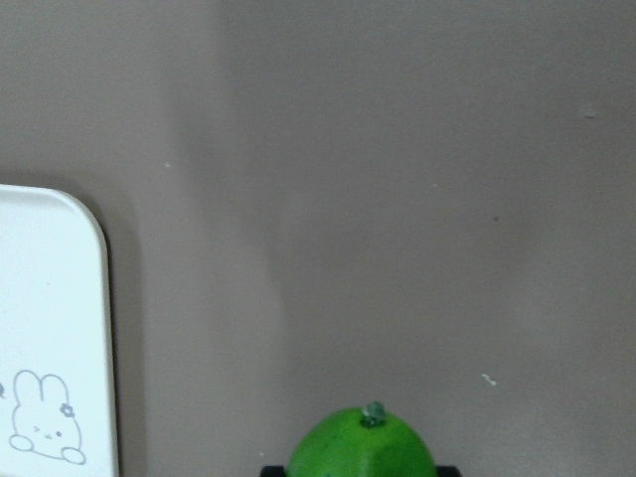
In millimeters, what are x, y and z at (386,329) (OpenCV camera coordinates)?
(35, 49, 241)

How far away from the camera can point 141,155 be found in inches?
9.93

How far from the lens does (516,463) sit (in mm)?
240

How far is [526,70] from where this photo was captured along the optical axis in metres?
0.203

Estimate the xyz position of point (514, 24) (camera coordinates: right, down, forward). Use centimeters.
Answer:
(8.5, -9.3, 20.1)

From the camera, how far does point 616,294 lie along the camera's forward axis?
0.213m

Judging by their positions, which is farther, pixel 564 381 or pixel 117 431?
pixel 117 431

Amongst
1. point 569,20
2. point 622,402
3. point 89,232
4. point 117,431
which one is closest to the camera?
point 569,20

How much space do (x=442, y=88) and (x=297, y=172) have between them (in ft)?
0.262

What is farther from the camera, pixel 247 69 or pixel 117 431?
pixel 117 431

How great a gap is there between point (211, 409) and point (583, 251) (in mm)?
219

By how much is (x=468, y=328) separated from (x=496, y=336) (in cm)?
1.4

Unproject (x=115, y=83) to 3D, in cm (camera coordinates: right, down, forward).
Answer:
(-11.0, -8.2, 24.7)

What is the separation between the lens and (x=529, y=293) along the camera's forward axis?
0.222 meters

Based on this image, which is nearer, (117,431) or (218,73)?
(218,73)

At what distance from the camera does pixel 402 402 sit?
0.810ft

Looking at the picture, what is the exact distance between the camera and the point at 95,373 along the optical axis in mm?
278

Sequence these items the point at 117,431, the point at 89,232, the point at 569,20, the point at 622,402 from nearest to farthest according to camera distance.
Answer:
the point at 569,20, the point at 622,402, the point at 89,232, the point at 117,431

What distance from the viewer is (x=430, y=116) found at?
21.6 centimetres

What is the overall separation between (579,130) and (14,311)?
33.3 centimetres

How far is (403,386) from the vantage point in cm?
24.5

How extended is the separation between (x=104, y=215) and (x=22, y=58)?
0.098 m

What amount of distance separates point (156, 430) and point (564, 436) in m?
0.233
